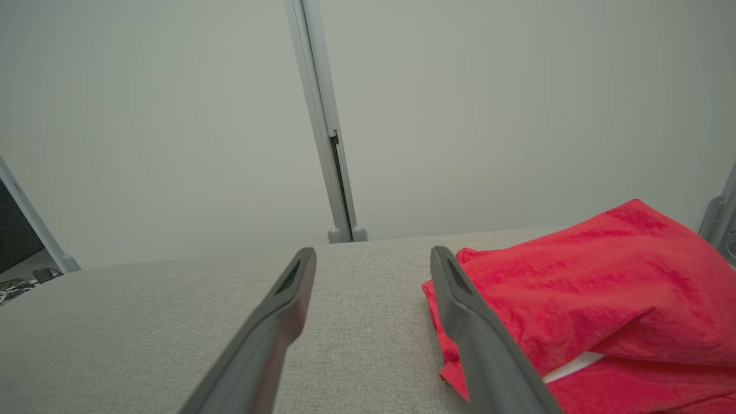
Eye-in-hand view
Ranking the spot at pixel column 182, row 58 and the spot at pixel column 130, row 160 by distance from the camera, which comes out farther?
the spot at pixel column 130, row 160
Please compute the straight-line distance between the spot at pixel column 383, row 76 and the spot at pixel column 172, row 294.
23 in
For this image, determine the depth of the spot at pixel column 383, row 76.
25 in
Estimate the distance between the camera and the spot at pixel column 380, row 287.
13 in
Estimate the extra distance from the camera to the spot at pixel column 250, row 168 compared with the spot at pixel column 172, row 294.
14 in
What distance is the spot at pixel column 53, row 355 from the camera at?
12 in
Based on this photo, what's the distance between the spot at pixel column 182, row 58 and the spot at pixel column 53, row 355?
25 in
